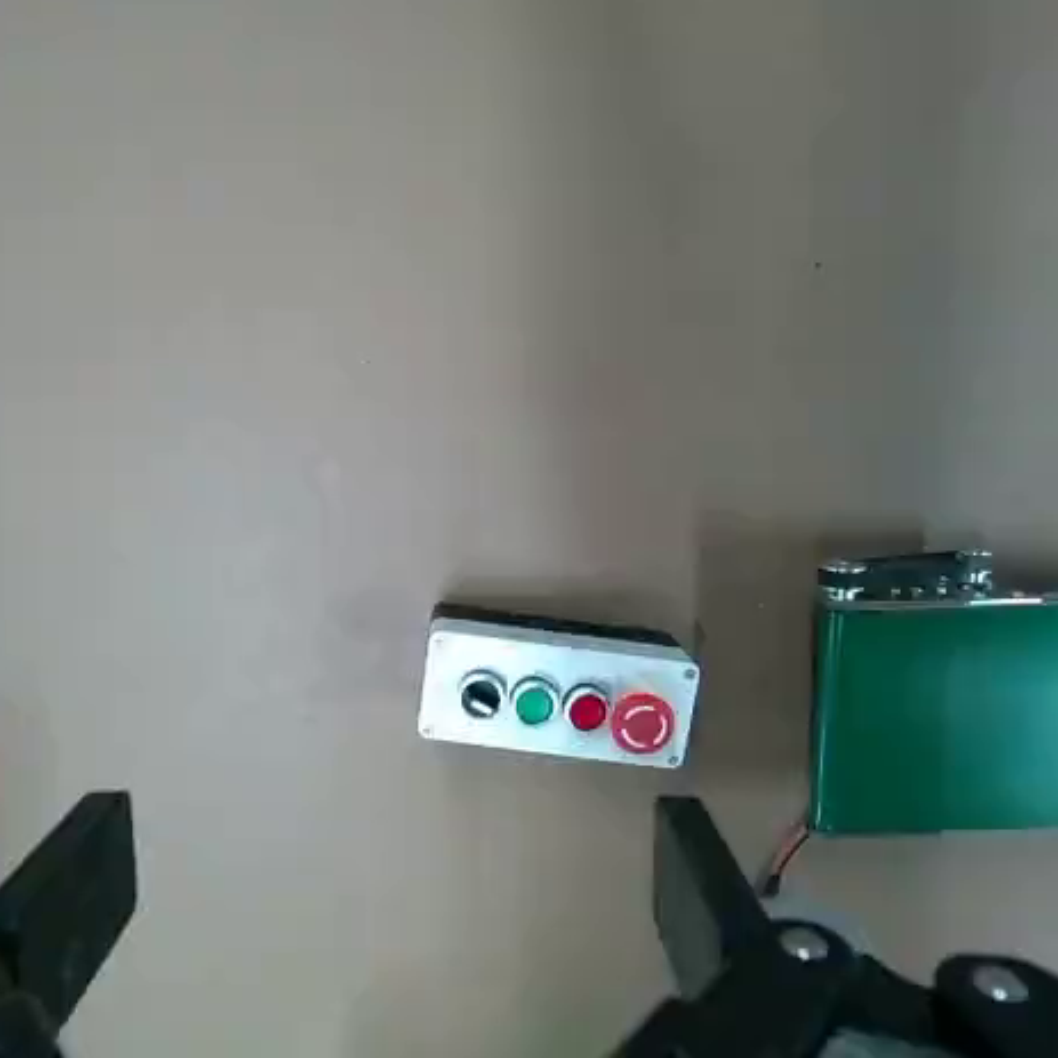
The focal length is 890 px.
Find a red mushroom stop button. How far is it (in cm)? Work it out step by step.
Position in the image: (643, 720)
Edge pixels: (611, 723), (672, 723)
Apparent span = 672 - 611 = 61 px
True span: about 3.8 cm
Depth = focal length * true span / apparent span = 890 * 3.8 / 61 = 55.4 cm
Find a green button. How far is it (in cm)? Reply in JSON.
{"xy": [531, 702], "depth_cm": 54.6}
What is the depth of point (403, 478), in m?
0.599
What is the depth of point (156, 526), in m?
0.603
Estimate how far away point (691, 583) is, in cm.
61.2
